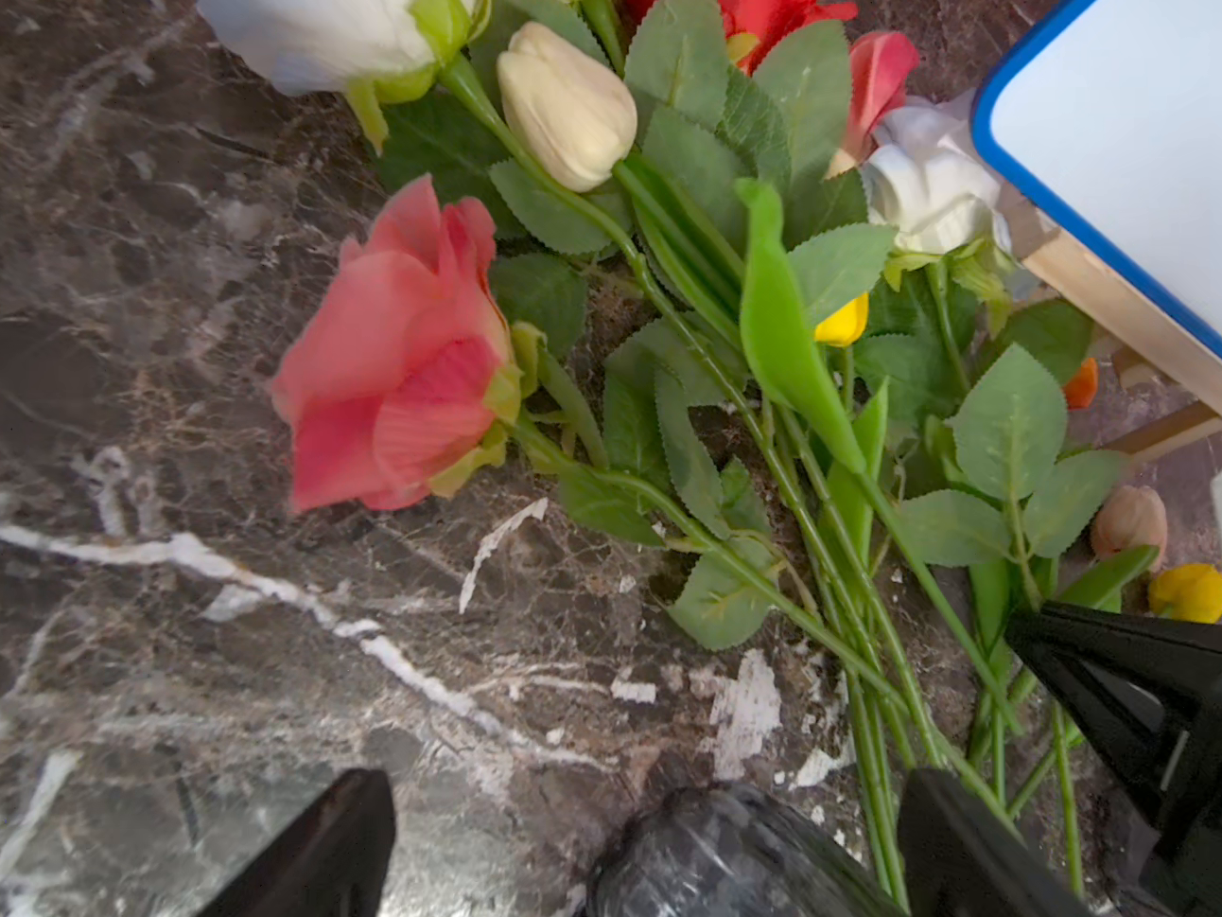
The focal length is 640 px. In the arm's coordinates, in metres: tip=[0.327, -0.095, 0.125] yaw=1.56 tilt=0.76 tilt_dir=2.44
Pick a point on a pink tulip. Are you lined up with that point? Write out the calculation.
Pink tulip: at (882, 58)
Where the gripper would land if it went straight down: (448, 649)
Offset right in the picture ≈ 0.120 m
Offset up in the picture ≈ 0.180 m
Picture right, in the arm's axes = (cos(yaw), sin(yaw)) = (cos(1.56), sin(1.56)) = (0.011, 1.000)
Picture up, in the arm's axes = (-sin(yaw), cos(yaw)) = (-1.000, 0.011)
Move = offset right × picture right + offset up × picture up = 0.120 × (0.011, 1.000) + 0.180 × (-1.000, 0.011) = (-0.179, 0.122) m
New position = tip + move = (0.327, -0.095) + (-0.179, 0.122) = (0.148, 0.027) m
Distance to move = √((-0.179)² + 0.122²) = 0.217 m
Lined up (within 0.02 m)? 0.217 ≥ 0.02, so no
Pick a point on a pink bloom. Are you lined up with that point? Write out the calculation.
Pink bloom: at (377, 440)
Where the gripper would land if it went straight down: (448, 649)
Offset right in the picture ≈ -0.031 m
Offset up in the picture ≈ 0.055 m
Picture right, in the arm's axes = (cos(yaw), sin(yaw)) = (cos(1.56), sin(1.56)) = (0.011, 1.000)
Picture up, in the arm's axes = (-sin(yaw), cos(yaw)) = (-1.000, 0.011)
Move = offset right × picture right + offset up × picture up = -0.031 × (0.011, 1.000) + 0.055 × (-1.000, 0.011) = (-0.055, -0.030) m
New position = tip + move = (0.327, -0.095) + (-0.055, -0.030) = (0.272, -0.125) m
Distance to move = √((-0.055)² + (-0.030)²) = 0.063 m
Lined up (within 0.02 m)? 0.063 ≥ 0.02, so no
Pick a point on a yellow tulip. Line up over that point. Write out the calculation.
Yellow tulip: at (1191, 594)
Where the gripper would land if it went straight down: (448, 649)
Offset right in the picture ≈ 0.416 m
Offset up in the picture ≈ -0.009 m (measured parallel to the ground, though from here the point appears above the landing spot)
Picture right, in the arm's axes = (cos(yaw), sin(yaw)) = (cos(1.56), sin(1.56)) = (0.011, 1.000)
Picture up, in the arm's axes = (-sin(yaw), cos(yaw)) = (-1.000, 0.011)
Move = offset right × picture right + offset up × picture up = 0.416 × (0.011, 1.000) + (-0.009) × (-1.000, 0.011) = (0.014, 0.416) m
New position = tip + move = (0.327, -0.095) + (0.014, 0.416) = (0.341, 0.321) m
Distance to move = √(0.014² + 0.416²) = 0.416 m
Lined up already (within 0.02 m)? 0.416 ≥ 0.02, so no
